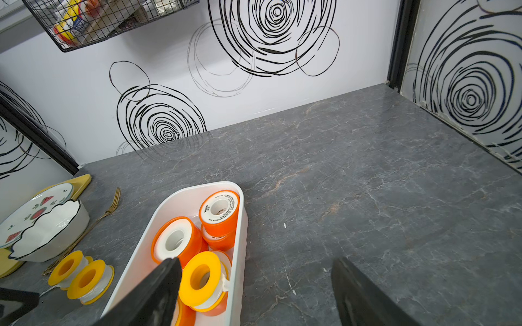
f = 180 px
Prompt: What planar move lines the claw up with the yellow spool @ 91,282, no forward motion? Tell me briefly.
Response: Shift 273 millimetres to the left and 213 millimetres down.

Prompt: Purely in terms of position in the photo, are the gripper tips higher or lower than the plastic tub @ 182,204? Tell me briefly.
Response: The gripper tips are lower in the photo.

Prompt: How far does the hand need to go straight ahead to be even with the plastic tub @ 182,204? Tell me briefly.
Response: Roughly 213 millimetres ahead of the tips.

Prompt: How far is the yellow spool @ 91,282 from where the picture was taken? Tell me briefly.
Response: Its depth is about 301 millimetres.

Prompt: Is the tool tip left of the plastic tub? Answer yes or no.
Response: no

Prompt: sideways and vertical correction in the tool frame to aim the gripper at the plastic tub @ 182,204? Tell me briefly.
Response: Go 141 millimetres to the left and 133 millimetres down.

